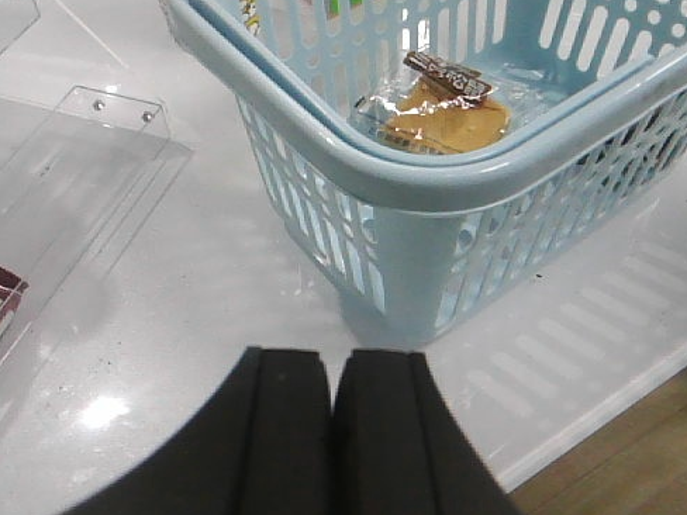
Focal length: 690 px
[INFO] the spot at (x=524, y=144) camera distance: 0.26 m
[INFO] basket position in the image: (x=448, y=190)
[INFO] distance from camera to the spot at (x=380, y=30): 0.47 m
